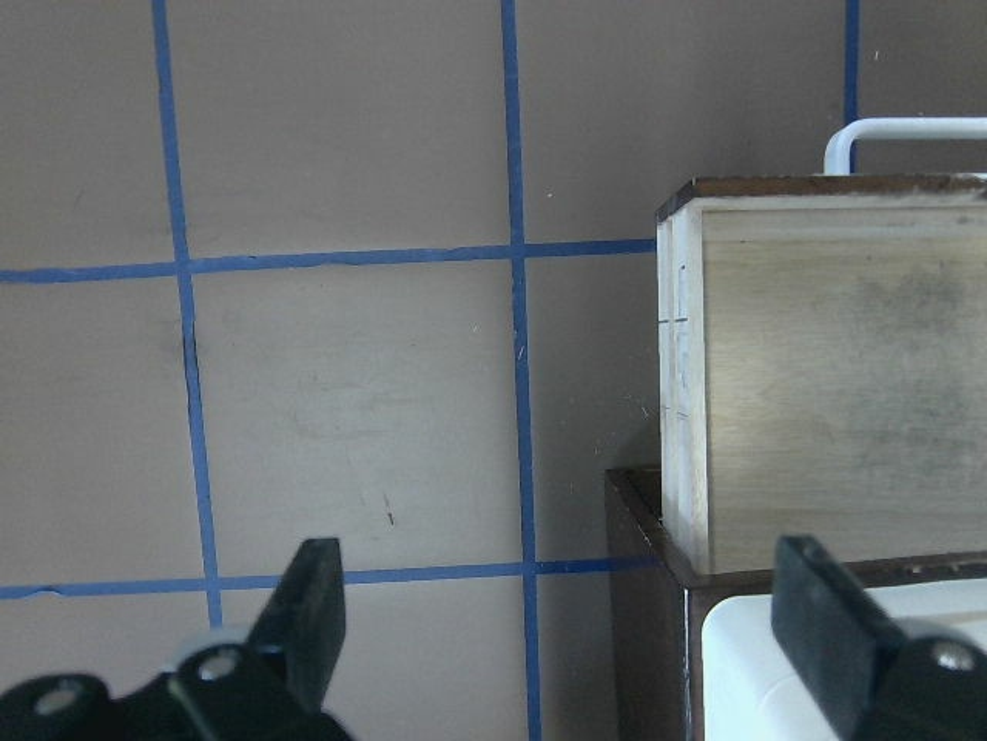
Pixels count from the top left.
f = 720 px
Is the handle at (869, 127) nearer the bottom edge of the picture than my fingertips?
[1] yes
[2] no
2
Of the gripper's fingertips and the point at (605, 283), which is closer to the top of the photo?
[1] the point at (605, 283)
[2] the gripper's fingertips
1
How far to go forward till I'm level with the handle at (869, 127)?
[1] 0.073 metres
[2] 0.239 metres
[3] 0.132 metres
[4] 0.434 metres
2
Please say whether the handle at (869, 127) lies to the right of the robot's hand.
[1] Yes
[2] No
1
